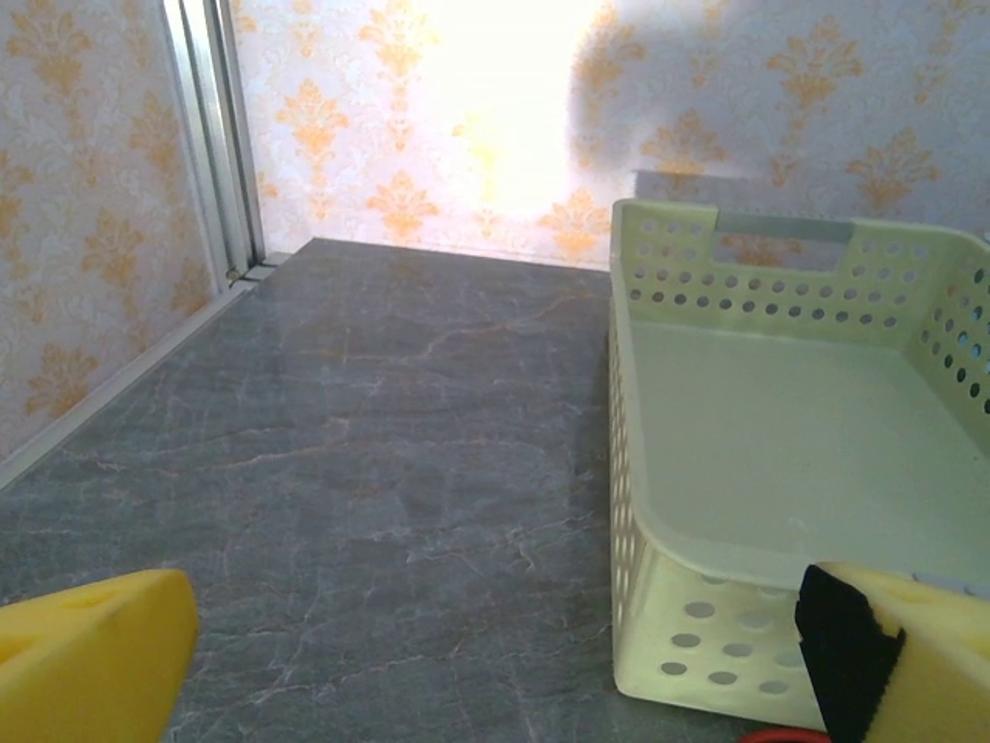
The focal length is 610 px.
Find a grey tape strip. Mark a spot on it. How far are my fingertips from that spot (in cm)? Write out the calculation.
Where the fingertips would meet: pixel (495, 598), depth ≈ 9.4 cm
Grey tape strip: pixel (823, 231), depth ≈ 36.6 cm
Ahead = object depth - fingertip depth = 36.6 - 9.4 = 27.2 cm
Right of the fingertips ≈ 20.3 cm
Down from the fingertips ≈ -12.1 cm
Straight-line distance = √(ahead² + right² + down²) = √(27.2² + 20.3² + (-12.1)²) = 36.0 cm
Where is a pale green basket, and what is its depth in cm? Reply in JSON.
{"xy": [802, 410], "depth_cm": 33.2}
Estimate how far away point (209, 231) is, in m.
0.50
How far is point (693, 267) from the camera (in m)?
0.39
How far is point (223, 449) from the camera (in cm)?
29.1
